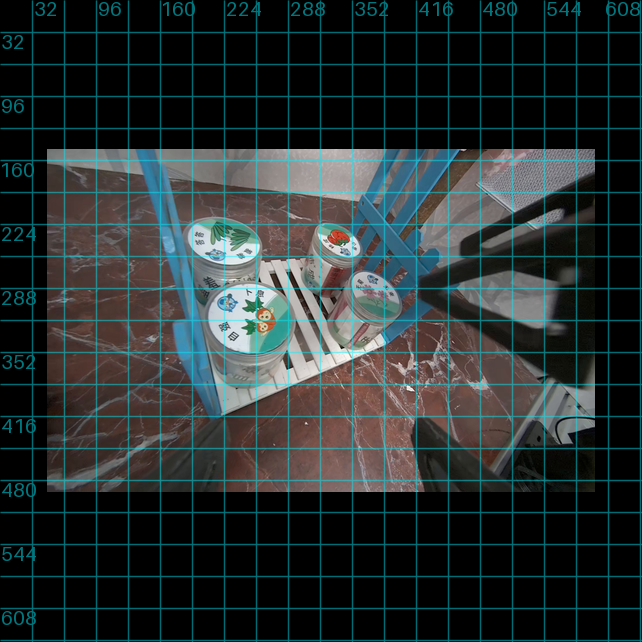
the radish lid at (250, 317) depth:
7.2 inches.
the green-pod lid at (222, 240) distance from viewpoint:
8.7 inches.
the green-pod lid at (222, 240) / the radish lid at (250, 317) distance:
4.1 inches.
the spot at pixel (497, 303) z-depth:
22.9 inches.
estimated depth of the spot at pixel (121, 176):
14.2 inches.
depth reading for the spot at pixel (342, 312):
10.7 inches.
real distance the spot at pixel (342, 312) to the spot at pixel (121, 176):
19.1 inches.
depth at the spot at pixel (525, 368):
19.6 inches.
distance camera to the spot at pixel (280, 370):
10.0 inches.
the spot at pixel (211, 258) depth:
8.0 inches.
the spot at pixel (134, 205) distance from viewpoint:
13.2 inches.
